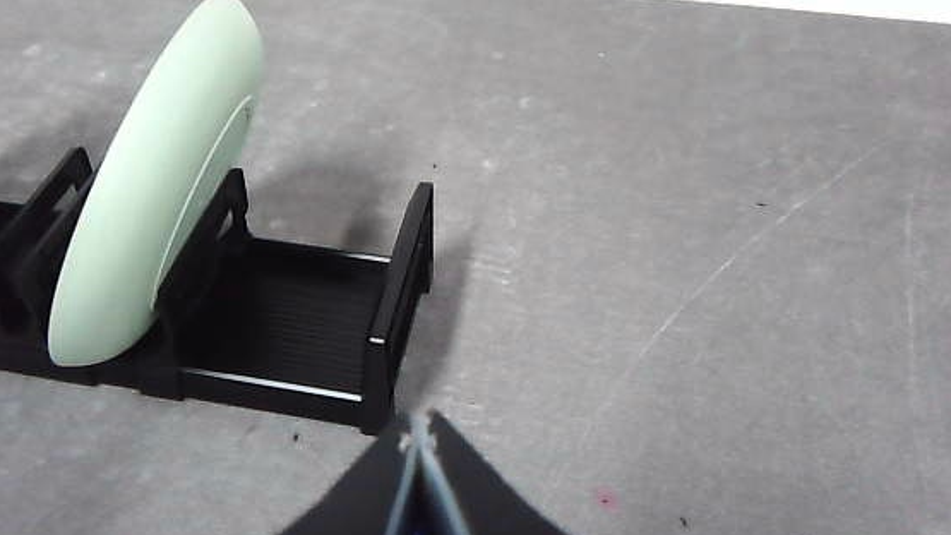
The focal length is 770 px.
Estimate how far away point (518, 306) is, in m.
0.471
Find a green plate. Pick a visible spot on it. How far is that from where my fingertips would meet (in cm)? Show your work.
Where the fingertips would meet: at (425, 467), depth ~ 12.3 cm
Green plate: at (158, 199), depth ~ 30.7 cm
Forward = object depth - fingertip depth = 30.7 - 12.3 = 18.4 cm
Right of the fingertips ~ -10.4 cm
Down from the fingertips ~ -6.2 cm
Straight-line distance = sqrt(forward**2 + right**2 + down**2) = sqrt(18.4**2 + (-10.4)**2 + (-6.2)**2) = 22.0 cm
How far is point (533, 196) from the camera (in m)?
0.542
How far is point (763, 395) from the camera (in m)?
0.425
